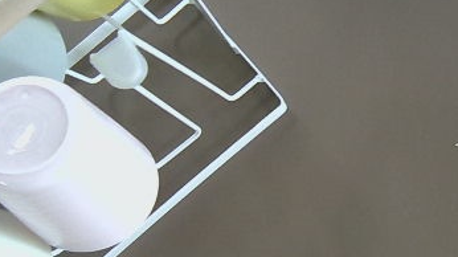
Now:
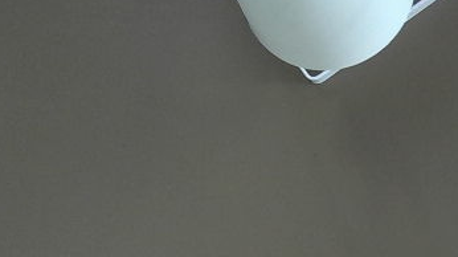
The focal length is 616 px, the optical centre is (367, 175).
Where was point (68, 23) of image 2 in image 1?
out of view
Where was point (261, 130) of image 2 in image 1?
out of view
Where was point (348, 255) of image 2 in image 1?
out of view
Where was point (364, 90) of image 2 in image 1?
out of view
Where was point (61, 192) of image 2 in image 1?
out of view
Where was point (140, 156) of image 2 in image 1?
out of view
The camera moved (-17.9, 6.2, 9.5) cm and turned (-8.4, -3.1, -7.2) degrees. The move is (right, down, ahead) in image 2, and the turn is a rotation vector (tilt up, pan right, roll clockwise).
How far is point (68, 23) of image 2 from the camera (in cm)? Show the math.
Same point in image 1: out of view, so can't triangulate
Estimated depth ≈ 35.6 cm
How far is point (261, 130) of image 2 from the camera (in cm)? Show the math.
Same point in image 1: out of view, so can't triangulate
Estimated depth ≈ 34.8 cm
